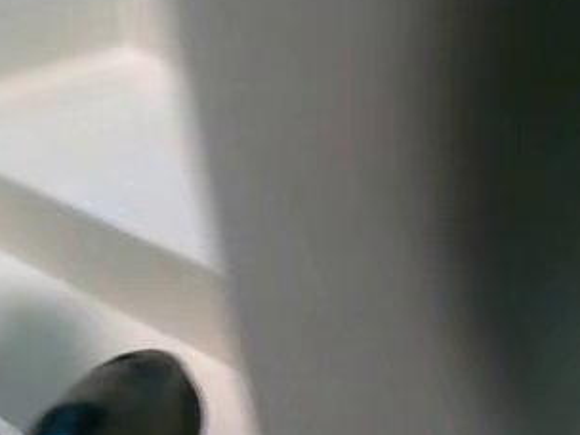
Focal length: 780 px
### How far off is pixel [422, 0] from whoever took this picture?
8 cm

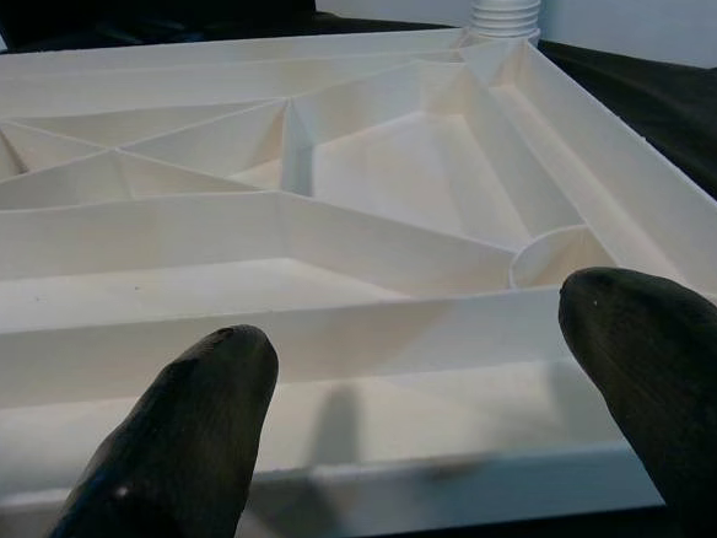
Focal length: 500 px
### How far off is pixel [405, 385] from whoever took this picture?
16 cm

